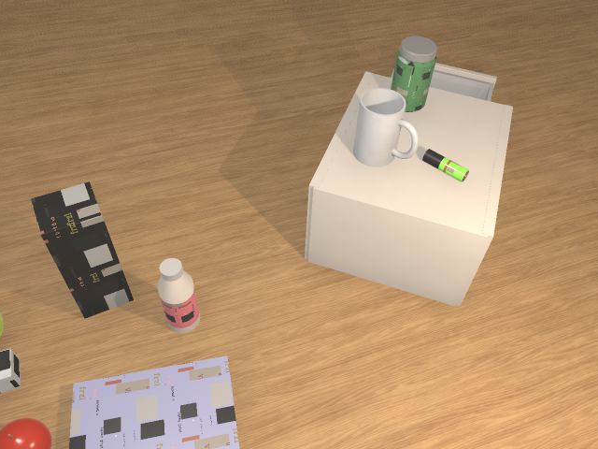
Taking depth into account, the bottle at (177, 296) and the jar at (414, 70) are 500 millimetres apart.
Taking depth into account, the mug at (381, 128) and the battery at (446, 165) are 120 millimetres apart.
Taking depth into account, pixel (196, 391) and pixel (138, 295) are 205 millimetres apart.
